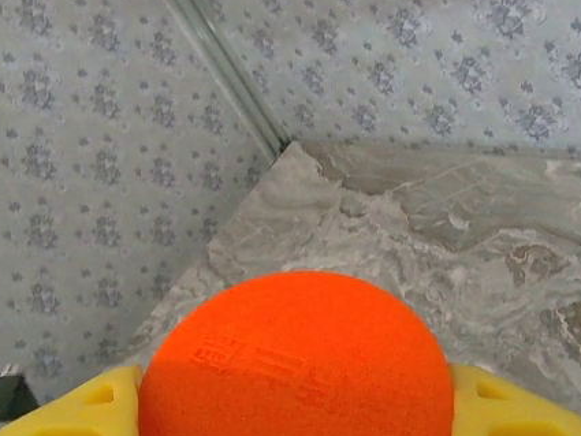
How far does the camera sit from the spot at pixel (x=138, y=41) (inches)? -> about 28.1 inches
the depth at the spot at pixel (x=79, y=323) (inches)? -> about 28.3 inches
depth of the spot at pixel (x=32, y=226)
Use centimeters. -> about 65.5 centimeters
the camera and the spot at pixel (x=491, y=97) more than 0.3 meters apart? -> yes
